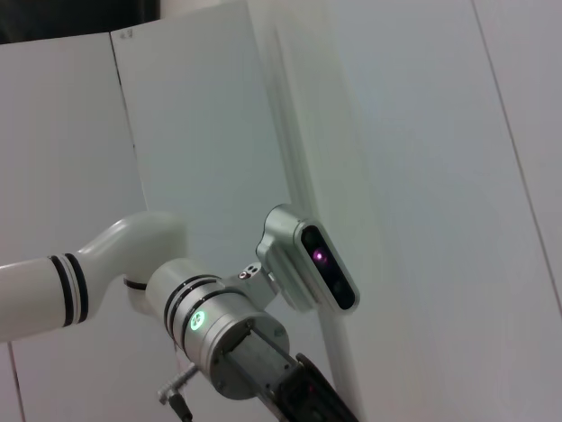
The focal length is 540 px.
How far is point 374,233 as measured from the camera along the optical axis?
0.911 m

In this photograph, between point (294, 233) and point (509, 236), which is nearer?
point (294, 233)

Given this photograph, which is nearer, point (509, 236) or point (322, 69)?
point (509, 236)

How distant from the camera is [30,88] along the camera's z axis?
132.0 cm

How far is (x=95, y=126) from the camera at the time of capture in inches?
51.96

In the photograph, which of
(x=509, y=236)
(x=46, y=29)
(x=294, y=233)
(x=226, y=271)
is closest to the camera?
(x=294, y=233)

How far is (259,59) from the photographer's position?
129.3 cm

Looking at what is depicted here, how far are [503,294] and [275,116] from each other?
823 mm

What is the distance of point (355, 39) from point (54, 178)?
82.4cm

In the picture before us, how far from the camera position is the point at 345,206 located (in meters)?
1.013

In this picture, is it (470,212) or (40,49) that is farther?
(40,49)

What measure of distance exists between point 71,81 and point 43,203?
29.9 centimetres

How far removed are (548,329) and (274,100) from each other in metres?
0.906

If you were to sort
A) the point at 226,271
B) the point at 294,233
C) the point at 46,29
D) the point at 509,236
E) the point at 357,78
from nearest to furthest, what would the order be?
the point at 294,233 → the point at 509,236 → the point at 357,78 → the point at 226,271 → the point at 46,29

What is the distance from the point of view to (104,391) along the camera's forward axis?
50.65 inches

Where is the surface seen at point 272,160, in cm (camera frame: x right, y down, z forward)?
(-2.0, -11.9, 127.3)

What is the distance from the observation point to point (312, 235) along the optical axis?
365mm

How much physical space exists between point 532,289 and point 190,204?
879 mm

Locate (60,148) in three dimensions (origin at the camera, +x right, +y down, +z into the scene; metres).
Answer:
(-0.523, -0.149, 1.313)

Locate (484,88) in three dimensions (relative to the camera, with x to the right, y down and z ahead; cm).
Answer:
(21.3, -12.8, 57.2)

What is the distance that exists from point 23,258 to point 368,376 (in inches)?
32.55

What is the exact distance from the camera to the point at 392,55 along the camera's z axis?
738mm

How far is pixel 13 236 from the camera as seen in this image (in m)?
1.286
